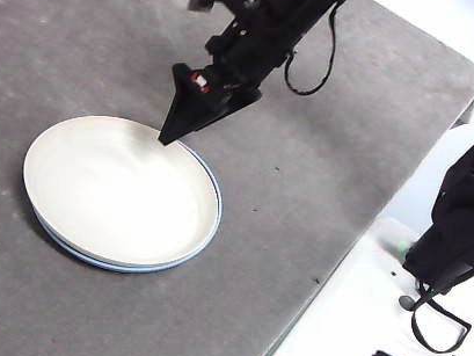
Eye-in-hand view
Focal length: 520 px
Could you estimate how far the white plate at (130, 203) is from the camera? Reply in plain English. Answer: I'd estimate 55.5 centimetres.
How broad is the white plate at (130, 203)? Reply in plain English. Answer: I'd estimate 20.1 centimetres.
